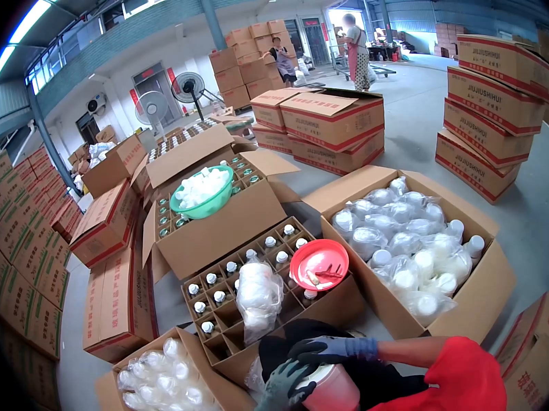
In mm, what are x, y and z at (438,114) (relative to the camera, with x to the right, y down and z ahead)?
(2262, -1287, 2054)

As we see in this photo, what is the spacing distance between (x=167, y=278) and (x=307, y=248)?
94.2cm

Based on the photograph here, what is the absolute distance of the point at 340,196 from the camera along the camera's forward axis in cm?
99.6

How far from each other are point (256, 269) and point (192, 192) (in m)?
0.518

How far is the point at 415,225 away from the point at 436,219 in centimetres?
13.7

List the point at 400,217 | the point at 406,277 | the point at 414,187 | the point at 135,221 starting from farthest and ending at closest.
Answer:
the point at 135,221 > the point at 414,187 > the point at 400,217 > the point at 406,277

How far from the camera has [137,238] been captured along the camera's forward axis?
1.470 m

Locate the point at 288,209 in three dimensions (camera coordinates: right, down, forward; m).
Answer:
(0.102, 0.027, 1.520)

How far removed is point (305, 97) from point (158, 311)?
6.372 ft

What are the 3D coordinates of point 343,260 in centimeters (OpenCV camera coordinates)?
(27.5, 22.4, 79.9)

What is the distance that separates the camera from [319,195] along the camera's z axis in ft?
3.651

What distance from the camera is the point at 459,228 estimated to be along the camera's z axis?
0.648 m

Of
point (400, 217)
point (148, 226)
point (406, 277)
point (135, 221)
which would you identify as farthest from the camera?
point (135, 221)

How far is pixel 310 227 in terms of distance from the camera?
122.2cm

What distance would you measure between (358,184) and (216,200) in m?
0.712

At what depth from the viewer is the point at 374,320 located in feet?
2.488

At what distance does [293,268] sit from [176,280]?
815 mm

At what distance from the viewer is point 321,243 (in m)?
0.851

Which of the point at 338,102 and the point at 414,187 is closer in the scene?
the point at 414,187

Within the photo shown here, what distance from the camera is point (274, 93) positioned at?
6.691 ft

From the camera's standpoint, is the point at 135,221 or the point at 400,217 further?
the point at 135,221

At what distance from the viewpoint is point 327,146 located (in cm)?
140.1

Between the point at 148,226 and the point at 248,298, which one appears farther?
the point at 148,226
